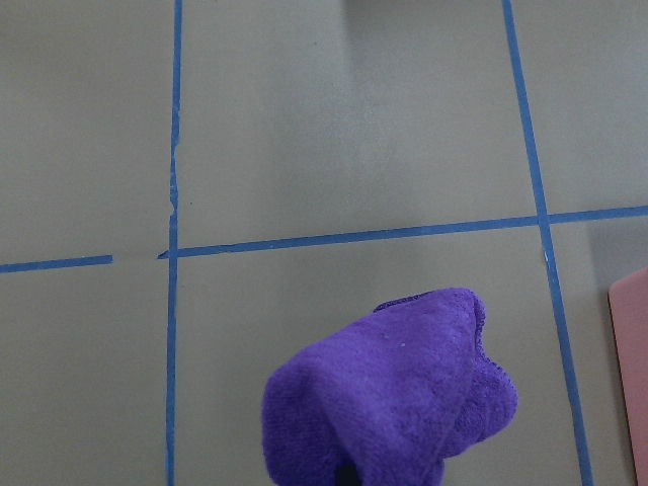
Depth reading at point (278, 169)? Report lengths in centimetres. A rough figure will do. Leave out the unit.

54

Depth reading at point (624, 155)? Report lengths in centimetres. A rough figure will do. Leave out the unit.

49

Depth reading at point (183, 435)? Report lengths in centimetres. A rough figure will do. Leave out the unit.

49

Depth reading at point (257, 150)? Report lengths in centimetres. A rough figure will do. Leave out the unit.

54

Depth reading at point (275, 88)? Report lengths in centimetres. A rough figure will do. Leave out the unit.

56

Depth reading at point (12, 87)? Report lengths in centimetres. A rough figure will do. Leave out the unit.

60

